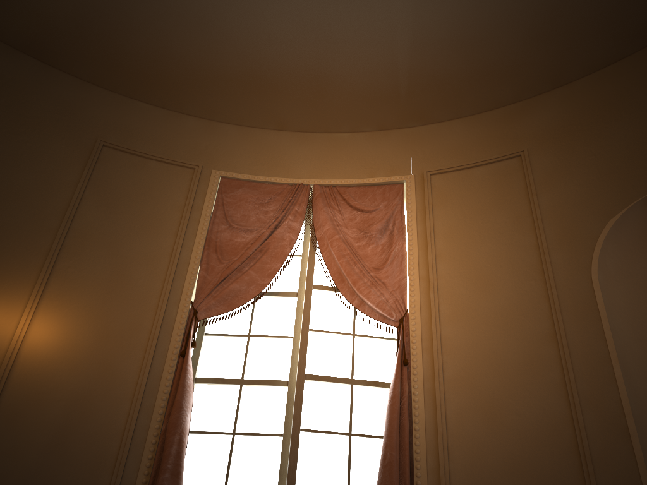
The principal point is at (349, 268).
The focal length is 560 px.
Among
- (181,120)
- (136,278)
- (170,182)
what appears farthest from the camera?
(181,120)

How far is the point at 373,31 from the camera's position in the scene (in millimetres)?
3580

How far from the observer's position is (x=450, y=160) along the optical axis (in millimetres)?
3917

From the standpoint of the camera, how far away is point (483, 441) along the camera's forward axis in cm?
279

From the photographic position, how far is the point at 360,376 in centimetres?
331

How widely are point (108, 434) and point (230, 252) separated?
1.28 meters

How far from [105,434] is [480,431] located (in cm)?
189

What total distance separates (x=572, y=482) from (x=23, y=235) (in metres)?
3.18

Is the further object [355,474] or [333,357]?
[333,357]

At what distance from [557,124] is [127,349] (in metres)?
3.03

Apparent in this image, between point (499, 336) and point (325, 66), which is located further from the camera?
point (325, 66)

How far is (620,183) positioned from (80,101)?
3.54 m

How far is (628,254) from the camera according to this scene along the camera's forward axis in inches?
127

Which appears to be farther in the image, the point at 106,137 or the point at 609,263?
the point at 106,137

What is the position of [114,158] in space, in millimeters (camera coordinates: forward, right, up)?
(3758, -1574, 739)

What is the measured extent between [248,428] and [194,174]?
70.1 inches

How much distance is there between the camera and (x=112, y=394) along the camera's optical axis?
9.68 feet

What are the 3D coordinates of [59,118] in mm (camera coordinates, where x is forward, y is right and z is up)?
(3720, -1923, 996)

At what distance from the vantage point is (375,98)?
13.2 feet

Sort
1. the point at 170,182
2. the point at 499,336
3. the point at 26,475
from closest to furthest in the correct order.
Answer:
the point at 26,475 < the point at 499,336 < the point at 170,182

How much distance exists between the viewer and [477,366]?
9.88 ft

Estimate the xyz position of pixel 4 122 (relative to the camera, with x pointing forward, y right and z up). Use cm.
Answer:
(349, -215, 91)

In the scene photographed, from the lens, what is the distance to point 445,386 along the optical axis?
3.00 metres
